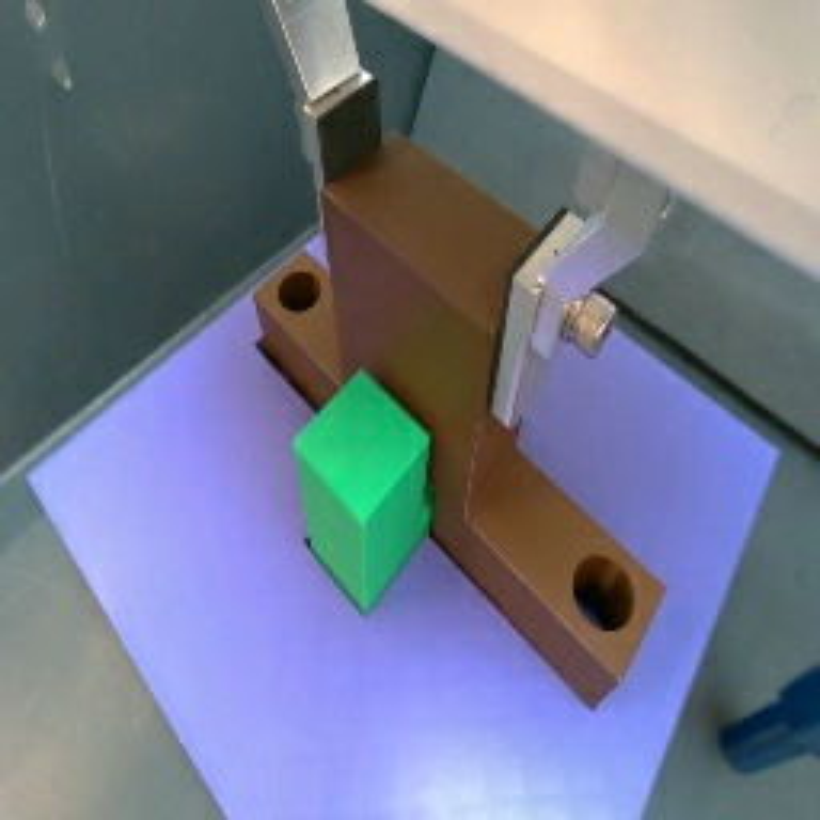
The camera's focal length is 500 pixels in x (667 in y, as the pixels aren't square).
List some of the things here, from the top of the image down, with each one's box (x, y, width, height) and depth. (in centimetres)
1. blue plastic part: [32, 298, 746, 522]; 19.8 cm
2. green block: [295, 372, 137, 240]; 14.3 cm
3. blue plastic part: [721, 666, 99, 106]; 18.2 cm

